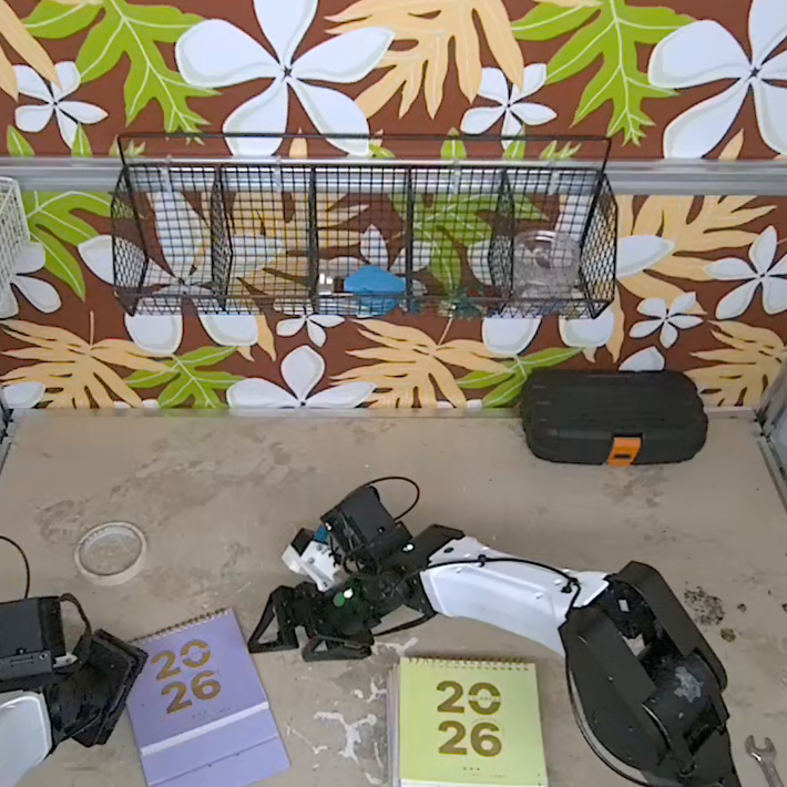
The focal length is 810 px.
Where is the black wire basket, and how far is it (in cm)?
(258, 226), 101.4 cm
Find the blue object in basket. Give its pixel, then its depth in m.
(371, 287), 0.959 m
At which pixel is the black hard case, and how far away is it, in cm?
(588, 417), 117.1 cm
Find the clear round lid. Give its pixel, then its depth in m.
(112, 551), 1.075 m
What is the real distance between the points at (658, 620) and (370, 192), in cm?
60.5
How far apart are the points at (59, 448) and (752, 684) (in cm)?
98.2
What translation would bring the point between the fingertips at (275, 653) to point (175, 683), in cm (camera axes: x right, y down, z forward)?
-11.6, 3.5, 0.1
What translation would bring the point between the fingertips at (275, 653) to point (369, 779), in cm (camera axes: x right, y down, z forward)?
10.8, 12.7, -5.7
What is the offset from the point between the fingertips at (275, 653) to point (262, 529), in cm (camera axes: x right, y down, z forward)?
-3.2, -13.8, 16.2
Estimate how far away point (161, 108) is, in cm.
90.6
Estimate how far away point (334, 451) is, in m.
1.204
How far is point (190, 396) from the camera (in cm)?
125.9
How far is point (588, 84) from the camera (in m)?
0.881
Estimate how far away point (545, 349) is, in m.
1.190
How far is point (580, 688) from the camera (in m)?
0.592
